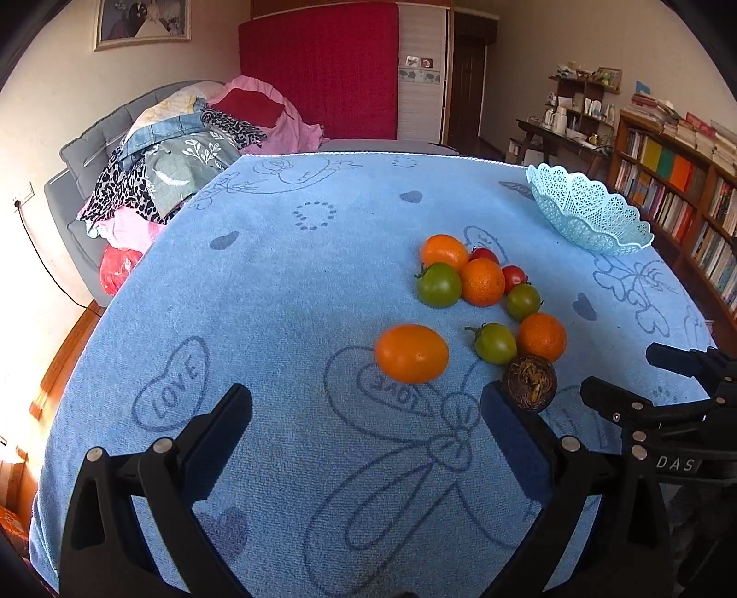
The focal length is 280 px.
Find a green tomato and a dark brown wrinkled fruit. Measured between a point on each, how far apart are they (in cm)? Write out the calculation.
Green tomato: at (438, 283), depth ≈ 20.4 cm
Dark brown wrinkled fruit: at (530, 381), depth ≈ 15.0 cm
Gap across the image ≈ 8.0 cm
Depth gap = 20.4 - 15.0 = 5.4 cm
Distance = √(gap across the image² + depth gap²) = √(8.0² + 5.4²) = 9.7 cm
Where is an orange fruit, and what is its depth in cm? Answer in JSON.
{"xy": [541, 335], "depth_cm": 17.0}
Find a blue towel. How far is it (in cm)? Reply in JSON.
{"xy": [359, 482], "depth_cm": 13.0}
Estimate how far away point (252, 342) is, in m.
0.190
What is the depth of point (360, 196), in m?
0.347
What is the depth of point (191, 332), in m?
0.192
